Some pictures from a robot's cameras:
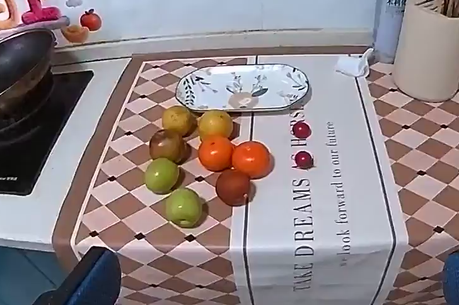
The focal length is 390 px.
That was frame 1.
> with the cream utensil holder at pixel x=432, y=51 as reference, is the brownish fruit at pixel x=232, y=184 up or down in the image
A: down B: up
A
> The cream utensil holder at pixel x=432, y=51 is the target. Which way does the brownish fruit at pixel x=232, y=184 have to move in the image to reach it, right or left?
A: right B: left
A
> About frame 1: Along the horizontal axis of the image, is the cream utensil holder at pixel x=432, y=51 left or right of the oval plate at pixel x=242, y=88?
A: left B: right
B
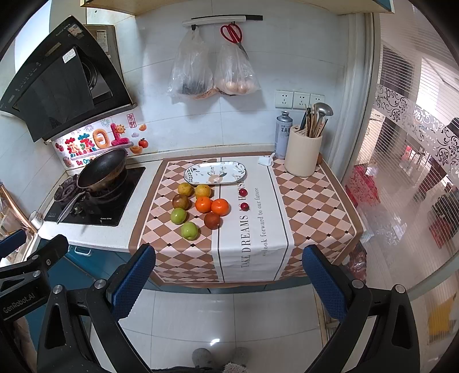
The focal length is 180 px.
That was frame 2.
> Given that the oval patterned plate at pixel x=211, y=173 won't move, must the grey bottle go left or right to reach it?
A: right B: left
B
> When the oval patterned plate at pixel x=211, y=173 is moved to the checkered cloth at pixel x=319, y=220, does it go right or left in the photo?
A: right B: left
A
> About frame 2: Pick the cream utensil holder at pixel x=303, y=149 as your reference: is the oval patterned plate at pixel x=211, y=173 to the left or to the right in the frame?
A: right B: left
B
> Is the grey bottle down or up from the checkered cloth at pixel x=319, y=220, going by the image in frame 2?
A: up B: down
A
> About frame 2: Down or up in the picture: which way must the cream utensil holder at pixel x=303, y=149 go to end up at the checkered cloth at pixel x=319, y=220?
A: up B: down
B
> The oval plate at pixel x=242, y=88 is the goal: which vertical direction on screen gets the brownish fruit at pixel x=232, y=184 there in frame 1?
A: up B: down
A
